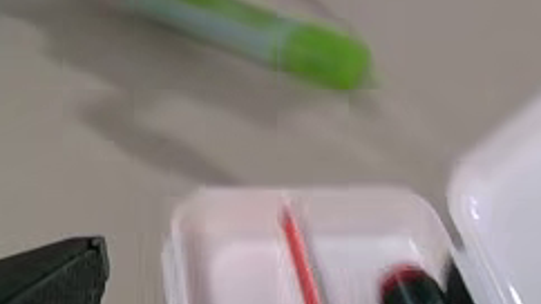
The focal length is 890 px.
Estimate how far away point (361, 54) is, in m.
0.376
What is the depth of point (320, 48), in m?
0.376
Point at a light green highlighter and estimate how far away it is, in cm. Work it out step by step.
Location: (327, 57)
Opposite edges: (239, 55), (256, 4)
Apparent size = sqrt((256 - 239)**2 + (55 - 4)**2) = 54 px
True size ~ 2.4 cm
Distance = focal length * true size / apparent size = 890 * 2.4 / 54 = 39.6 cm
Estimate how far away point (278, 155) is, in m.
0.342
